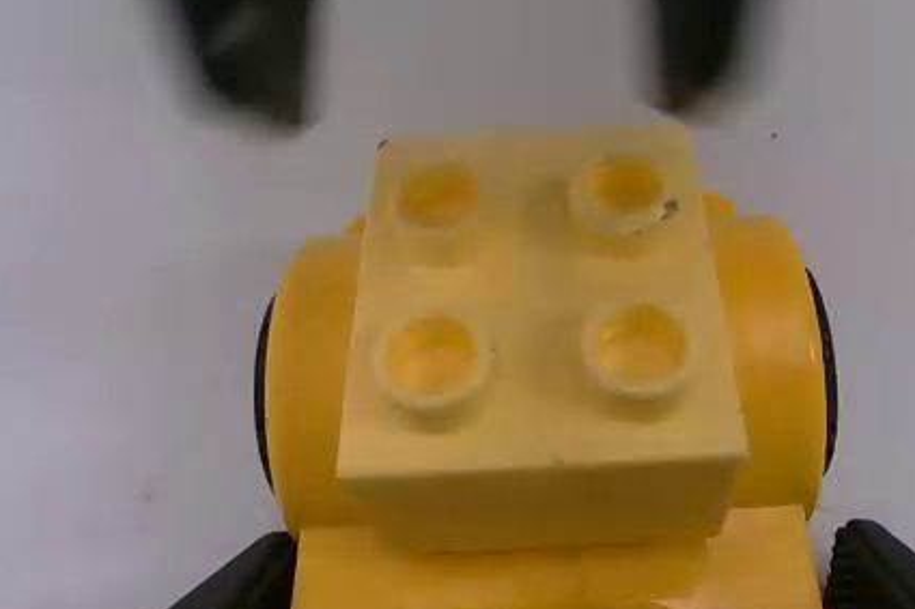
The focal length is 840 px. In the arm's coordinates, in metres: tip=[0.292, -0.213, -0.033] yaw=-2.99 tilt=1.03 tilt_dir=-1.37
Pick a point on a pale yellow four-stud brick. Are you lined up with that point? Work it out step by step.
Pale yellow four-stud brick: pixel (537, 493)
Going straight down, the gripper lands at: (569, 575)
Error right in the image: about 0.000 m
Error up in the image: about -0.001 m
Image right, in the arm's axes = (cos(yaw), sin(yaw)) = (cos(-2.99), sin(-2.99)) = (-0.989, -0.151)
Image up, in the arm's axes = (-sin(yaw), cos(yaw)) = (0.151, -0.989)
Move = error right * image right + error up * image up = 0.000 * (-0.989, -0.151) + (-0.001) * (0.151, -0.989) = (0.000, 0.001) m
Target = tip + move = (0.292, -0.213) + (0.000, 0.001) = (0.292, -0.212) m
Length of the move = sqrt(0.000^2 + 0.001^2) = 0.001 m
Lined up (within 0.02 m)? 0.001 < 0.02, so yes
